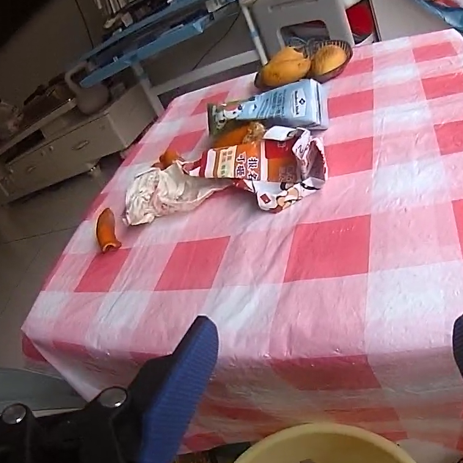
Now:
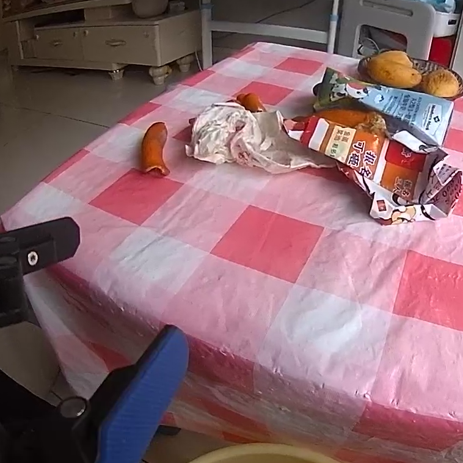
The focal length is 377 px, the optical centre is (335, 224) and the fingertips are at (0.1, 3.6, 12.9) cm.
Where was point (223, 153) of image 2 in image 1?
[150, 211]
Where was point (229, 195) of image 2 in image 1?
[163, 241]
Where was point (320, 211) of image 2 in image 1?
[228, 223]
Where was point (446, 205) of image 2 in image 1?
[319, 173]
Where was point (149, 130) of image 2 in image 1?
[99, 218]
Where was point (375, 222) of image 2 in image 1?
[269, 213]
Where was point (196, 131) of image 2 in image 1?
[126, 204]
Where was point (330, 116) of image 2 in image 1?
[220, 143]
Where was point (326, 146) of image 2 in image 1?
[217, 171]
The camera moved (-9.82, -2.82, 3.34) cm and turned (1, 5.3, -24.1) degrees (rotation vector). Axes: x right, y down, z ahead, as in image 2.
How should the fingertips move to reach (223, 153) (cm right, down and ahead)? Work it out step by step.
In image 1: (150, 211)
Lens distortion: too large to triangulate
Depth by eye ~ 27.9 cm
Right of the camera ~ -8.6 cm
Down from the camera ~ -5.6 cm
Offset = (right, down, depth) - fingertips = (-8.6, -5.6, 27.9) - (0.1, 3.6, 12.9) = (-8.7, -9.2, 15.0) cm
Is that point where the fingertips would close? no
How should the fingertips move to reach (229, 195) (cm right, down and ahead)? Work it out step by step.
In image 1: (163, 241)
Lens distortion: too large to triangulate
Depth by eye ~ 26.1 cm
Right of the camera ~ -7.5 cm
Down from the camera ~ -2.1 cm
Offset = (right, down, depth) - fingertips = (-7.5, -2.1, 26.1) - (0.1, 3.6, 12.9) = (-7.6, -5.7, 13.2) cm
Is that point where the fingertips would close? no
